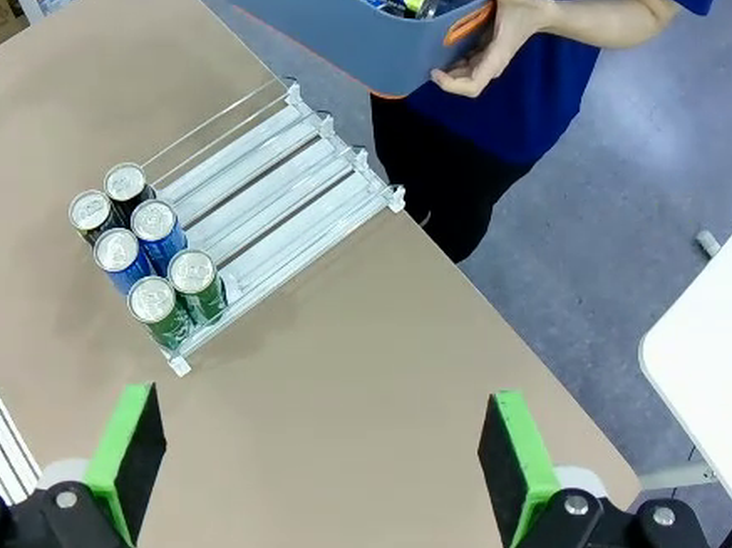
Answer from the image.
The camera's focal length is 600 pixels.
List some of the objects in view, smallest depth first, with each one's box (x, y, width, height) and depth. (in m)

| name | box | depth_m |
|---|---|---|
| blue soda can | [94, 228, 60, 69] | 0.643 |
| blue soda can | [131, 199, 57, 79] | 0.660 |
| black soda can | [69, 189, 55, 56] | 0.681 |
| black soda can | [104, 163, 52, 62] | 0.696 |
| white can rack | [146, 80, 258, 295] | 0.833 |

